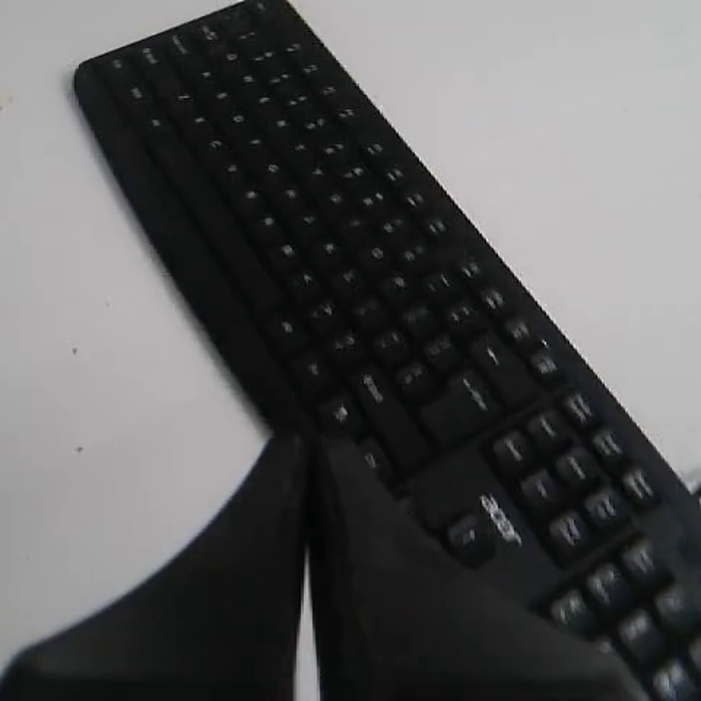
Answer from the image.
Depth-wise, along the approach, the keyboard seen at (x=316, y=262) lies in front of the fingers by 24.2 centimetres.
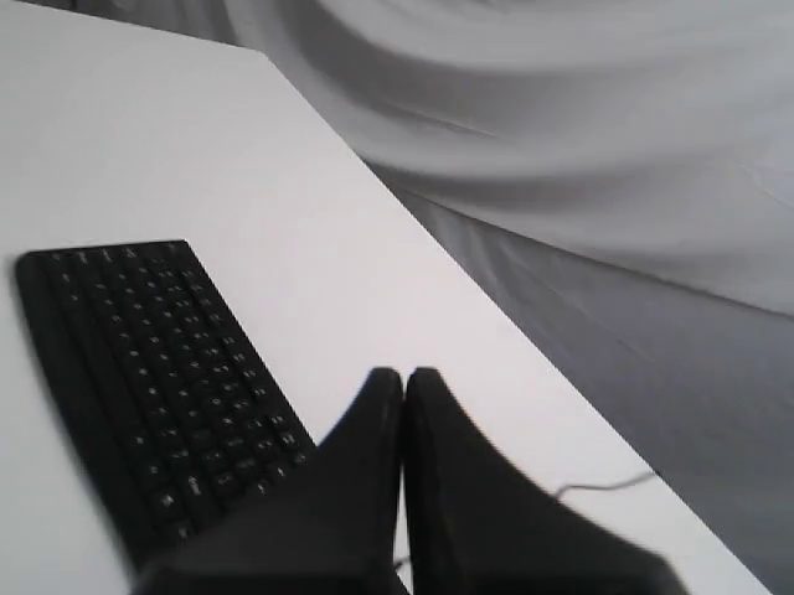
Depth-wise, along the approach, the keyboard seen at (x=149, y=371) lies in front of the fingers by 30.0 centimetres.
